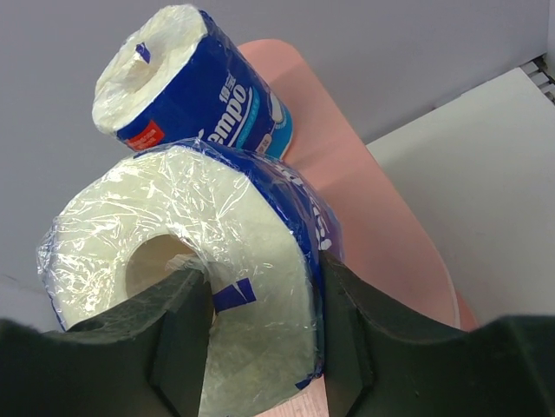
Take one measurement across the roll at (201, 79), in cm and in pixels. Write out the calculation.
Actual size ≈ 12.0 cm
Edges: (101, 75), (265, 83)
Size in the image = √((265 - 101)² + (83 - 75)²) = 164 px
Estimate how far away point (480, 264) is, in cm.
52.2
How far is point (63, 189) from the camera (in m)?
0.68
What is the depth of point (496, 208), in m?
0.54
